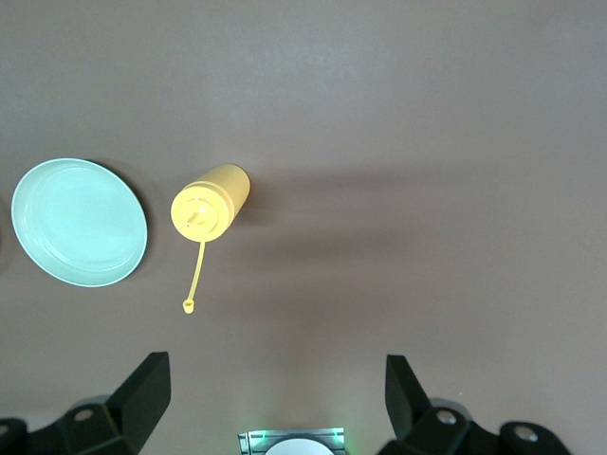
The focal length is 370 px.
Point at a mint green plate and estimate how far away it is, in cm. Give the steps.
Location: (79, 218)
Edges: (24, 175), (134, 269)
Size in the image = √((134 - 24)² + (269 - 175)²) = 145 px
True size ≈ 20.2 cm
Distance = focal length · true size / size in the image = 370 · 20.2 / 145 = 51.5 cm
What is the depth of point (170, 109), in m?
0.512
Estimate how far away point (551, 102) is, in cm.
50.0
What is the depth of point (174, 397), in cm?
66.7
